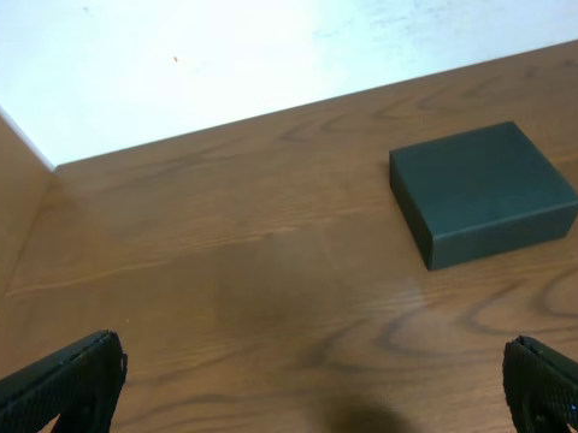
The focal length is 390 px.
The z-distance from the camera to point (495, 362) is 17.8 in.
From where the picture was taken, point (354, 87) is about 33.9 in away.
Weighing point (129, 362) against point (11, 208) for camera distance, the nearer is point (129, 362).
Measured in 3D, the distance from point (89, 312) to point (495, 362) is 23.3 in.
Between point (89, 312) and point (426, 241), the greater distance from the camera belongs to point (89, 312).
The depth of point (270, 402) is 19.0 in.
